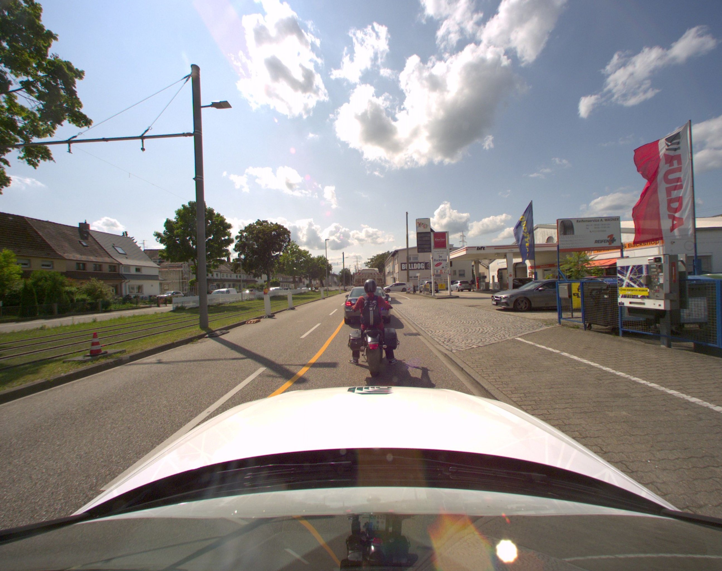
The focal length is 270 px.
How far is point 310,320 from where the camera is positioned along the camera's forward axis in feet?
39.9

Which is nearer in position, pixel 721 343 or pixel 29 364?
pixel 721 343

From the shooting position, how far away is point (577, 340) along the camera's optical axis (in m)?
6.08

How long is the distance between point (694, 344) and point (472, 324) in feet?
15.8

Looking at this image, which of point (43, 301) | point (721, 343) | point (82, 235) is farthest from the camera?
point (82, 235)

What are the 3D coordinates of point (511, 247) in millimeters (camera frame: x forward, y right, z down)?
(28247, 15192, -3749)

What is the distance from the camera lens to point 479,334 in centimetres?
741

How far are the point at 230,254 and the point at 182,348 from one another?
23325 millimetres

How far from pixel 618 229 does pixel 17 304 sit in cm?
3956

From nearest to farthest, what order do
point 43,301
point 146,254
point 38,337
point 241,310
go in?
point 38,337 < point 241,310 < point 43,301 < point 146,254

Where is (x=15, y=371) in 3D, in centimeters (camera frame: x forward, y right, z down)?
(564, -732, 181)

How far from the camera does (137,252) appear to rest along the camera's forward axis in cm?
4218

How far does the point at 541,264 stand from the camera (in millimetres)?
34658

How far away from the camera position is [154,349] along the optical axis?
23.3ft

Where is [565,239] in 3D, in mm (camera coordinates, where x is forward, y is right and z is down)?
(8215, 6077, -1331)

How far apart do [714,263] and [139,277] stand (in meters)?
62.0

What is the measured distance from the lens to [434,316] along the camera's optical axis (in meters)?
11.7

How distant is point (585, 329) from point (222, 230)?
2720 cm

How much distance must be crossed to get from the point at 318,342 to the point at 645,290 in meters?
7.32

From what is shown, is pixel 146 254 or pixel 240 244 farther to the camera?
pixel 146 254

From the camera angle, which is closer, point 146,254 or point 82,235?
point 82,235

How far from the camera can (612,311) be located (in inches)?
253

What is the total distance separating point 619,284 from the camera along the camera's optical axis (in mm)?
5887
